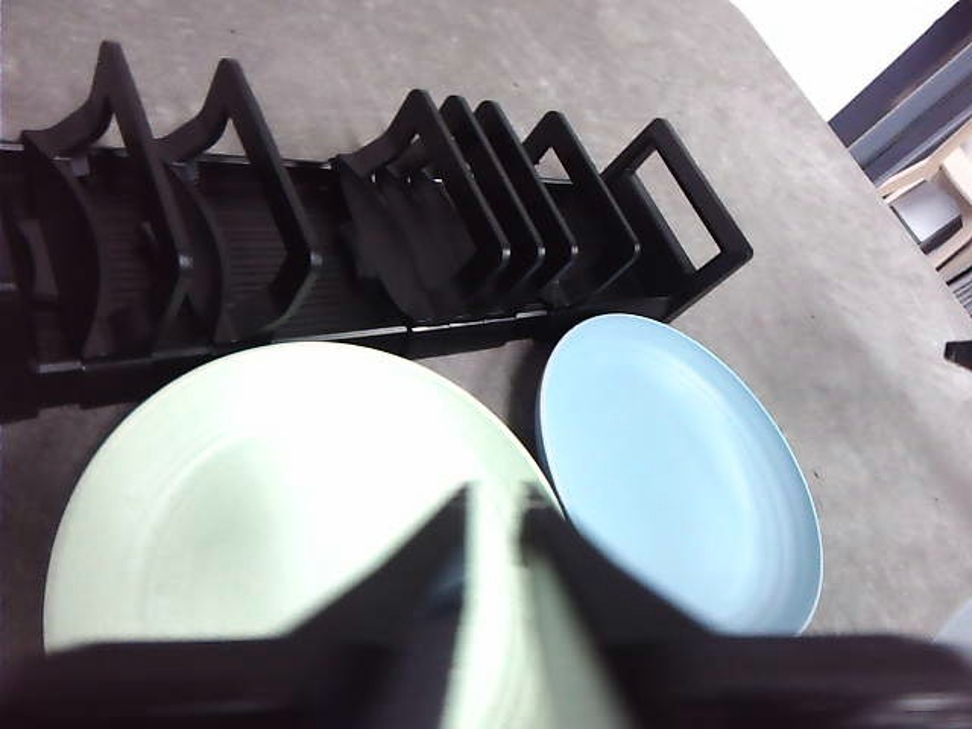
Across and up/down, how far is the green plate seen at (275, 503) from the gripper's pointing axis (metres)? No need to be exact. 0.09 metres left, then 0.08 metres down.
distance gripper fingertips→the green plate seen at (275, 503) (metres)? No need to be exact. 0.17 metres.
